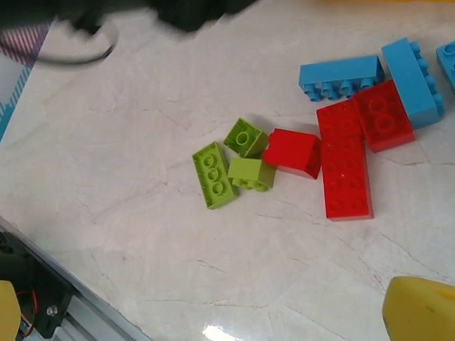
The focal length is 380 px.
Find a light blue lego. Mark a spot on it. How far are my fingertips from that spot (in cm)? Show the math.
Where the fingertips would meet: pixel (199, 298), depth ~ 9.3 cm
Light blue lego: pixel (415, 84), depth ~ 27.2 cm
Forward = object depth - fingertip depth = 27.2 - 9.3 = 17.9 cm
Right of the fingertips ~ 16.1 cm
Down from the fingertips ~ -8.8 cm
Straight-line distance = sqrt(forward**2 + right**2 + down**2) = sqrt(17.9**2 + 16.1**2 + (-8.8)**2) = 25.6 cm
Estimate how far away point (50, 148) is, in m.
0.589
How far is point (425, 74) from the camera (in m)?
0.281
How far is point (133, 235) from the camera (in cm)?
43.3
